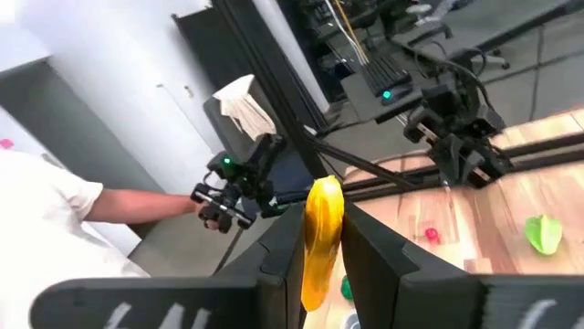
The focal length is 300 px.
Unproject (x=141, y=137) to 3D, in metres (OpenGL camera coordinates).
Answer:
(-1.734, 0.308, -3.257)

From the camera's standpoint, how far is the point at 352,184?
2.929ft

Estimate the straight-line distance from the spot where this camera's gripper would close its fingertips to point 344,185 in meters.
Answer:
0.810

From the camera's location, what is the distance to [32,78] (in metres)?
2.897

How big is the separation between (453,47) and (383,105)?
0.987 ft

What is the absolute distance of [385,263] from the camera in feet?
0.211

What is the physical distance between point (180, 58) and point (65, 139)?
1503 mm

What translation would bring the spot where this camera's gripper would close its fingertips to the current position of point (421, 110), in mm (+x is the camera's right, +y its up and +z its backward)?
(204, 115, -408)

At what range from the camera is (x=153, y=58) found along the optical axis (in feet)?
8.921

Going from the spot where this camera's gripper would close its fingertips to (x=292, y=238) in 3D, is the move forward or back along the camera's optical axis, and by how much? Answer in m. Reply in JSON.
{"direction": "back", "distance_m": 0.033}

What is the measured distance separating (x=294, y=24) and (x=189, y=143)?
6.140ft

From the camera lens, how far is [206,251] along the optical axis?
2.623m

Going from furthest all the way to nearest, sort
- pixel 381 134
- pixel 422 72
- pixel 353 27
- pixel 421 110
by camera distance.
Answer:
pixel 353 27 → pixel 381 134 → pixel 422 72 → pixel 421 110

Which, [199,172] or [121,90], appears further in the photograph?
[199,172]

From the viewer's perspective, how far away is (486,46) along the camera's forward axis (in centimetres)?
95.8

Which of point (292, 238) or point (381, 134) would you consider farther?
point (381, 134)

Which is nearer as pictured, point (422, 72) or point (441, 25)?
point (422, 72)

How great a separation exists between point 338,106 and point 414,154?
3.012 m

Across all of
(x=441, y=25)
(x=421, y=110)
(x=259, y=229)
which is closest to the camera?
(x=421, y=110)

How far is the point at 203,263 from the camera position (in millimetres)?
2500

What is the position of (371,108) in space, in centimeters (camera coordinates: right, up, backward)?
(28.5, 22.2, -115.3)

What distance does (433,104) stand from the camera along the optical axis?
0.512 meters

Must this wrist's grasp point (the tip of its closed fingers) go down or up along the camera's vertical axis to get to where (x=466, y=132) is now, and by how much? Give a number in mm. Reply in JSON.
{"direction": "up", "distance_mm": 74}

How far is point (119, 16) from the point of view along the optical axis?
2518 millimetres

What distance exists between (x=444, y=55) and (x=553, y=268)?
0.777 meters

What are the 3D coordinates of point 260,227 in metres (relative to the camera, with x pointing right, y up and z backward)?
(-0.326, -0.527, -2.534)

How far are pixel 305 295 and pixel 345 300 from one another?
552mm
